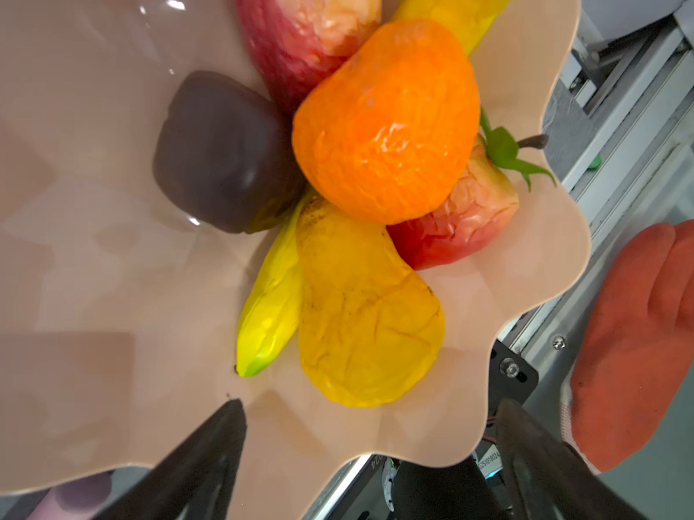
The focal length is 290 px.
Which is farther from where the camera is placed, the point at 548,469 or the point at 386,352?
the point at 386,352

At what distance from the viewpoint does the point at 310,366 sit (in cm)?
11.4

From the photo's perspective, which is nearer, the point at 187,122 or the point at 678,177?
the point at 187,122

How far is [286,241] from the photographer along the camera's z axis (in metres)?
0.136

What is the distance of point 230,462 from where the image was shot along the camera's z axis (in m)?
0.092

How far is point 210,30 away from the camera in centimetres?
12.4

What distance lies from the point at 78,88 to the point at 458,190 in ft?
0.487

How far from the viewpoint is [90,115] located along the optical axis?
123mm

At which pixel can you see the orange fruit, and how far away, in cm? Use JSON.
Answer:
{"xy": [386, 122], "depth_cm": 7.5}

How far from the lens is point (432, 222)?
0.112 metres

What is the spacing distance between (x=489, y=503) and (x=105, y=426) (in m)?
0.206

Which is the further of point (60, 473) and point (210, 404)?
point (210, 404)

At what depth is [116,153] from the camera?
0.437ft

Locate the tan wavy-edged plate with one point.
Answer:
[61,271]

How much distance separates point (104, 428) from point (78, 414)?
1.1cm

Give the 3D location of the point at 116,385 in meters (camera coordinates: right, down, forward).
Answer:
(-0.099, 0.050, 0.134)

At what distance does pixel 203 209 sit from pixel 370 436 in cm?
12.1

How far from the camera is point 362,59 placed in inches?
3.21

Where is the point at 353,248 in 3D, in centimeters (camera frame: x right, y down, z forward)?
(0.3, -0.4, 10.9)
